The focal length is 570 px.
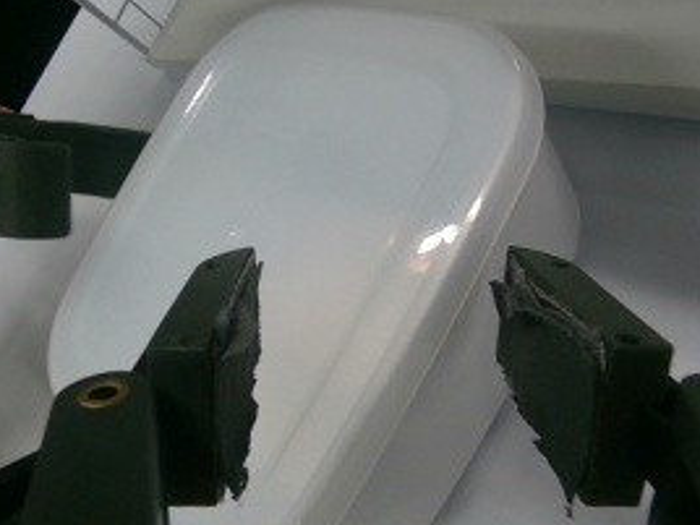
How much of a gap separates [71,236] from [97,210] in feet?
0.074

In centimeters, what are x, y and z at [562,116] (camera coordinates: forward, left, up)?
(17.1, -6.3, 4.4)

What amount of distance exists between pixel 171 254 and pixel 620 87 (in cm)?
12.4

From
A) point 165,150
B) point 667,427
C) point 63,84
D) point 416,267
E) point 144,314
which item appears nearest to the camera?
point 667,427

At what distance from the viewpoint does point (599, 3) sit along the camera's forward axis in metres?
0.159

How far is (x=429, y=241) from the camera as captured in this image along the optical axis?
102 millimetres

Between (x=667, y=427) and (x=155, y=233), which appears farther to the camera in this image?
(x=155, y=233)

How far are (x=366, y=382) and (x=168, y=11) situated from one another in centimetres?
31.3

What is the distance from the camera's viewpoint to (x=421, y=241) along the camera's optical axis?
0.103 metres

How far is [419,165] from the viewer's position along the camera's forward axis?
0.110 m

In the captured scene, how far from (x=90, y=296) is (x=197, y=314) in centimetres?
9.9

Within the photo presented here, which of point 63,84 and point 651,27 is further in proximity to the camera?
point 63,84

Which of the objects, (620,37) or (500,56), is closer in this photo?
(500,56)

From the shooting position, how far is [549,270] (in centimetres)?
8.6

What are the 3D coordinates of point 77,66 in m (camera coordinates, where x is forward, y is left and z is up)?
(0.386, 0.189, 0.136)

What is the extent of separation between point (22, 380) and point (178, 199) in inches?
7.61

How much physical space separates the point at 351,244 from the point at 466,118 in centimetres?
3.2

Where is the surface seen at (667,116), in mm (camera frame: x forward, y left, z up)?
(149, -82, 38)

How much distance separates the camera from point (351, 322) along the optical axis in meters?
0.106

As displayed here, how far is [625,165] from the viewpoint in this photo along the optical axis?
155 mm

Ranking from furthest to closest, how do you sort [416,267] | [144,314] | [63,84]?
[63,84]
[144,314]
[416,267]

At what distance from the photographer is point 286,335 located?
0.114 metres

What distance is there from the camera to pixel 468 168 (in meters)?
0.104
